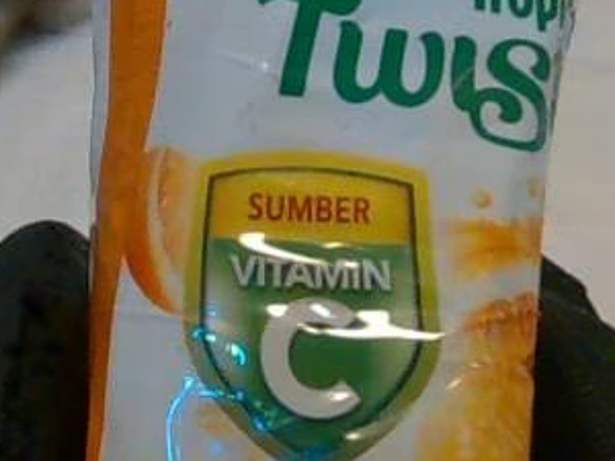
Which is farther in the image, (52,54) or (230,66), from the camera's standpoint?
(52,54)

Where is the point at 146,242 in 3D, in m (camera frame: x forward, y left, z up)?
(0.066, 0.013, -0.001)

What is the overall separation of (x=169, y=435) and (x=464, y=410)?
0.074ft

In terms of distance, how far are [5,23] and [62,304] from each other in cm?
32.5

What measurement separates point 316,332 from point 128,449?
0.017m

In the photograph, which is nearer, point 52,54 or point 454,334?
point 454,334

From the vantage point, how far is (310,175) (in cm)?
6.5

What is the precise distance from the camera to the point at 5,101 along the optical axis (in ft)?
1.179

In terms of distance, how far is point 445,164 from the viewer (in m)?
0.067

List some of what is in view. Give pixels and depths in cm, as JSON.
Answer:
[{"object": "bottle", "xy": [331, 224], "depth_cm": 6.5}]

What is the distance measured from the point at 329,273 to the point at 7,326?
1.08 inches

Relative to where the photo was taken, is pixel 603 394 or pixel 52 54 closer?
pixel 603 394

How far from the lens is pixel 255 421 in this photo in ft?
0.207

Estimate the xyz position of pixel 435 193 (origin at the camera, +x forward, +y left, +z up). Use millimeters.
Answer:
(67, -10, 3)

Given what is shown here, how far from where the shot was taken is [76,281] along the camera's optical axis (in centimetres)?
7.5

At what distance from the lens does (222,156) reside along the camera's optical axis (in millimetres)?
65

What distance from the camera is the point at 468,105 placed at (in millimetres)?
68

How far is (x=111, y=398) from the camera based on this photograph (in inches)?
2.57
